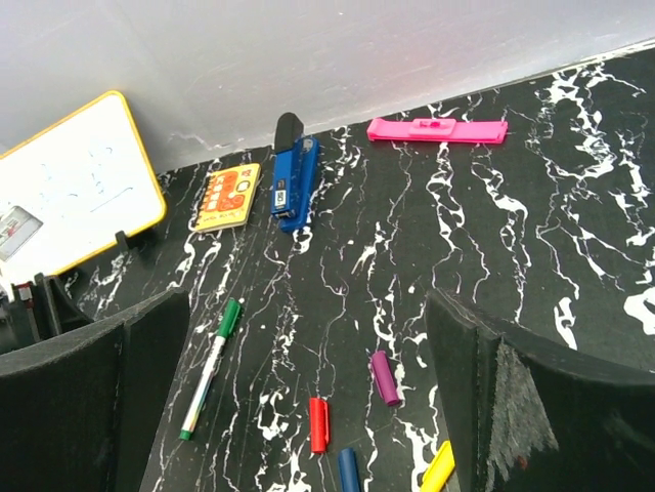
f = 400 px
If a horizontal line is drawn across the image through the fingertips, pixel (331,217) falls above it.
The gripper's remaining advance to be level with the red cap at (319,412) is 2.4 centimeters.
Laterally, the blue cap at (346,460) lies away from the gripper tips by 2.1 centimeters right.
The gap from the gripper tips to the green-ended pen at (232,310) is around 29.8 centimeters.
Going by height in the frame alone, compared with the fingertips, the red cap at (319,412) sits lower.
